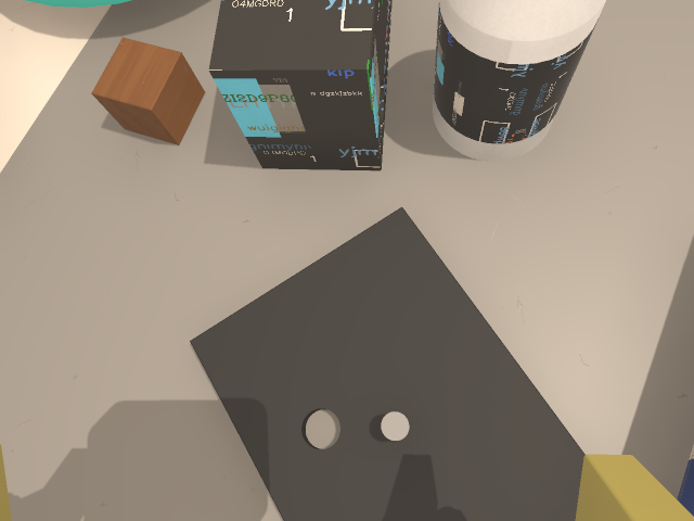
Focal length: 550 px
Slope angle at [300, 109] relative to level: 90 degrees
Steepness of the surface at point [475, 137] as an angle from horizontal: 89 degrees
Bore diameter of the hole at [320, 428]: 15 mm
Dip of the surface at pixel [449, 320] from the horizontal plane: 0 degrees
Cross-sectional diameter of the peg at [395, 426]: 10 mm
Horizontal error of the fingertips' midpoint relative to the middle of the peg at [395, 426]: 21 mm
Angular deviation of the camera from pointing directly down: 19 degrees
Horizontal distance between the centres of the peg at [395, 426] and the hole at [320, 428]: 28 mm
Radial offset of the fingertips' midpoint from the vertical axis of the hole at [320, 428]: 17 mm
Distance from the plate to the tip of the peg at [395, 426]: 15 mm
